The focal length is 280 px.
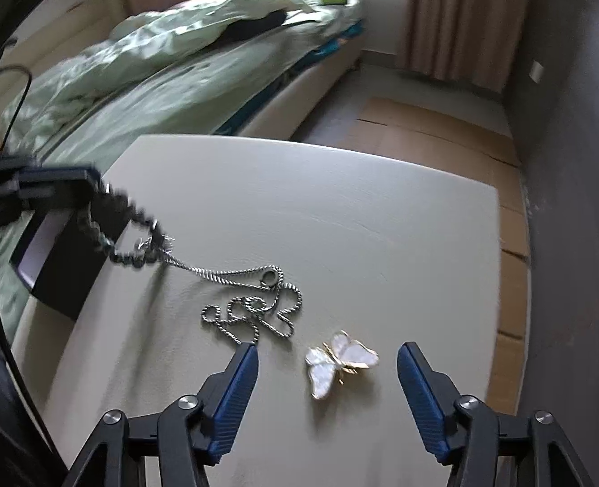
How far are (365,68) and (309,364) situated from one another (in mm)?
1670

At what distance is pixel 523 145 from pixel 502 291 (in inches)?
26.75

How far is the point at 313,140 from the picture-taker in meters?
0.986

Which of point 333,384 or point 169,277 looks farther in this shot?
point 169,277

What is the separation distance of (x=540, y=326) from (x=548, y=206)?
0.352 meters

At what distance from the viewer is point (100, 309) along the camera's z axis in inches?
7.39

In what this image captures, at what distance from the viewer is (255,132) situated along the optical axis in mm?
652

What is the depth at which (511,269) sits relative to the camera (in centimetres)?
59.2

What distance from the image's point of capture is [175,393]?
144mm

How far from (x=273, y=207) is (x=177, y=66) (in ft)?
1.967

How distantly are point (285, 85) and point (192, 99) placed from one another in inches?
15.21

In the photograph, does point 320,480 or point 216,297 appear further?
point 216,297

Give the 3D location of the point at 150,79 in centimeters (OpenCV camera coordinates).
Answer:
(-37.4, -41.5, 52.3)

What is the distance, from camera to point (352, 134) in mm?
982

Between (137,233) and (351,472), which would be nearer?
(351,472)

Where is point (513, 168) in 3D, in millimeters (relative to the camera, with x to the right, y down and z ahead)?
(807, -326, 810)

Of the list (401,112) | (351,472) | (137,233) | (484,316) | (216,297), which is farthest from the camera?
(401,112)

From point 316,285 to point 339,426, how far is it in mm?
86

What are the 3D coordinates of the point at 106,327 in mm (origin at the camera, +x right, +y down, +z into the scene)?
(-159, 61, 177)

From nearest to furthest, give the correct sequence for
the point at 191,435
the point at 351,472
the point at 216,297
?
the point at 191,435 < the point at 351,472 < the point at 216,297

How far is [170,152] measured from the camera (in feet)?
0.952

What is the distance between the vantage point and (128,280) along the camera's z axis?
0.652ft

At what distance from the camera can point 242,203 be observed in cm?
22.2
